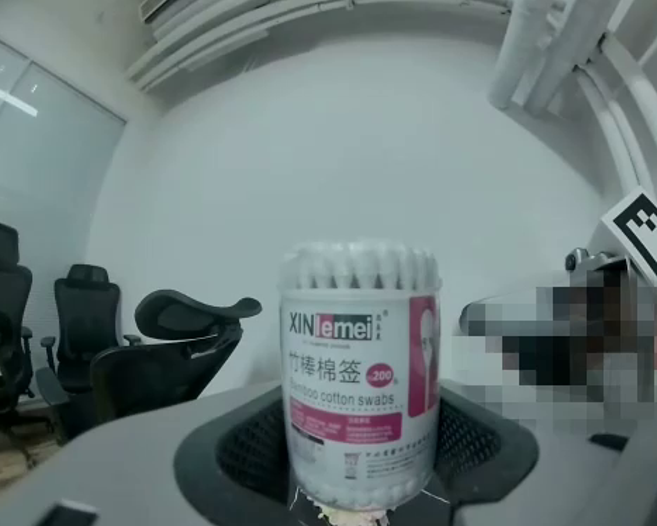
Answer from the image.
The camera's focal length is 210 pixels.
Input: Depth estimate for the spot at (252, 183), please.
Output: Around 110.1 cm.
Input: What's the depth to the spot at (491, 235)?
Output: Approximately 68.8 cm.
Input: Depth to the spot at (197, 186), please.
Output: Roughly 126.4 cm.
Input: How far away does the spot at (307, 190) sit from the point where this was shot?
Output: That's 97.9 cm.
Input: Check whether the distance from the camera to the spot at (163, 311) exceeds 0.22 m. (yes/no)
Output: Yes.
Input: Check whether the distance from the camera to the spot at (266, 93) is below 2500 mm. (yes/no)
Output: Yes.
